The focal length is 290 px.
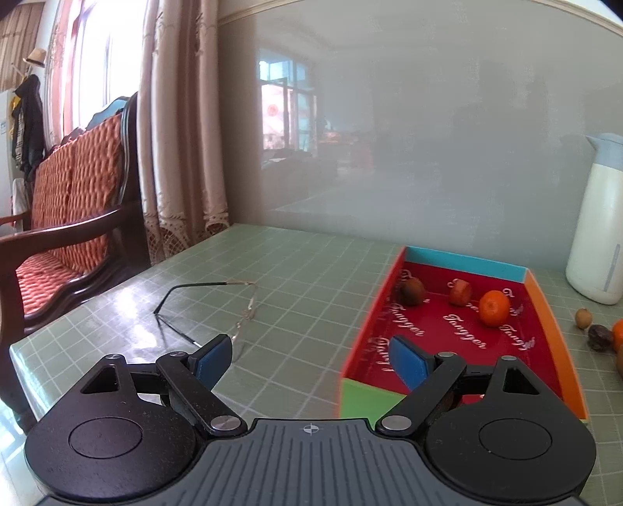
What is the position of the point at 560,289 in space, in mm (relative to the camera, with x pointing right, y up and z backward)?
(393, -31, -334)

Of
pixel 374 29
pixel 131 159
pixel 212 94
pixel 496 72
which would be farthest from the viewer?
pixel 131 159

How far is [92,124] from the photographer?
75.8cm

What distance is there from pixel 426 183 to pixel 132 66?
116.3cm

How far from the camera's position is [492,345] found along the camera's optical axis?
0.809 ft

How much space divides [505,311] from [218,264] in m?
0.397

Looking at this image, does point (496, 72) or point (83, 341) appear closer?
point (83, 341)

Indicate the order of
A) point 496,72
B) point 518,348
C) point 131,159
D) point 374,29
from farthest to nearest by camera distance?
point 131,159
point 374,29
point 496,72
point 518,348

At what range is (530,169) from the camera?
380 mm

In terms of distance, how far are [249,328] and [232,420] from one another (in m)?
0.235

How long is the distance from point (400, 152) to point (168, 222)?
0.502 meters

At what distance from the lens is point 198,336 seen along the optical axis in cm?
27.4

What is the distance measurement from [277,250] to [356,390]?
1.185ft

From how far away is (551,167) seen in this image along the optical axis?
1.169 ft

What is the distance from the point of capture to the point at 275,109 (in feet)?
1.809

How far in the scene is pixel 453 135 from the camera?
425mm

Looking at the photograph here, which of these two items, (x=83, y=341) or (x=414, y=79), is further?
(x=414, y=79)

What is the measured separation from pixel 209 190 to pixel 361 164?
13.15 inches

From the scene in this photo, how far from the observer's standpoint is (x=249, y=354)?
25.4 cm

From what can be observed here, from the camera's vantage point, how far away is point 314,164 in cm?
56.4

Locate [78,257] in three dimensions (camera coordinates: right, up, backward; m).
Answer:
(-0.815, 0.042, -0.780)

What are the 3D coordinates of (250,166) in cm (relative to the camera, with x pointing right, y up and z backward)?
(-13.8, 23.7, -62.9)
